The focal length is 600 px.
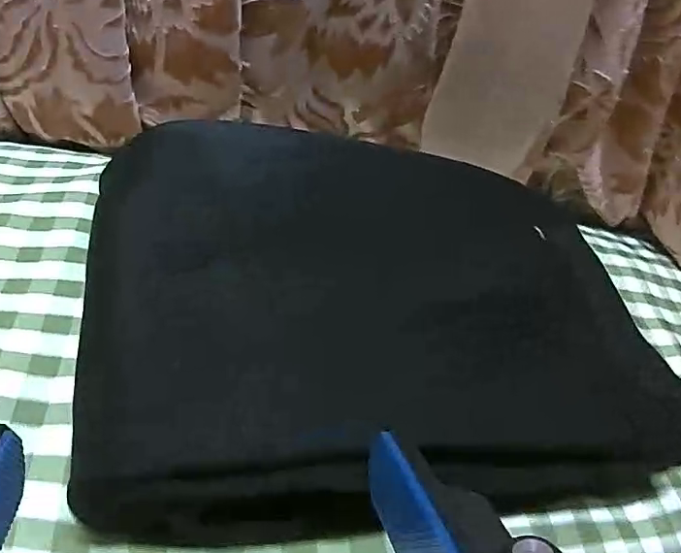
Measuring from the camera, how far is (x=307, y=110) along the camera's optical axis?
0.439 m

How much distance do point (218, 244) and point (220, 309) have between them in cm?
4.3

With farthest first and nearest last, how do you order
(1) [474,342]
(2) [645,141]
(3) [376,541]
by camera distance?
(2) [645,141], (1) [474,342], (3) [376,541]

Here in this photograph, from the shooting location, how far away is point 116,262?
0.808 feet

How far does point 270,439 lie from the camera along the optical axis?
19.1cm

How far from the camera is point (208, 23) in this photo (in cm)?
36.2

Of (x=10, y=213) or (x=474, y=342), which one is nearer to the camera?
(x=474, y=342)

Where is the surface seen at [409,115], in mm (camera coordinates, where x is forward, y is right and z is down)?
(450, 57, -122)

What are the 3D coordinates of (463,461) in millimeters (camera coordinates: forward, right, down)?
(212, 47, 66)

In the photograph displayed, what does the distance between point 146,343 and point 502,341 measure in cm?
15.6

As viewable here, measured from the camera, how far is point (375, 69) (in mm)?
421

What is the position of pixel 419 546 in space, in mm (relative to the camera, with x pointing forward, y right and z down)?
(90, 14, 43)

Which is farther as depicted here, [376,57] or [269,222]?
[376,57]

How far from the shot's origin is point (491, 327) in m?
0.273

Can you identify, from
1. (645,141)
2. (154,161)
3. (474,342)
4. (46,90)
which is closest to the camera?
(474,342)

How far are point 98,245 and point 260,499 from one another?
0.474ft

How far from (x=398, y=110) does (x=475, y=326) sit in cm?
23.3

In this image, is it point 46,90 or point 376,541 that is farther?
point 46,90

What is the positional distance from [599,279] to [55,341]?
30.6cm

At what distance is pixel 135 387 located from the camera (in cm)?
19.7

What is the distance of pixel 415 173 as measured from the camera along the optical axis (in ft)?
1.129

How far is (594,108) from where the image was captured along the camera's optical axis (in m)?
0.440

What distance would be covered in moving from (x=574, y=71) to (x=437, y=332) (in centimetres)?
27.2
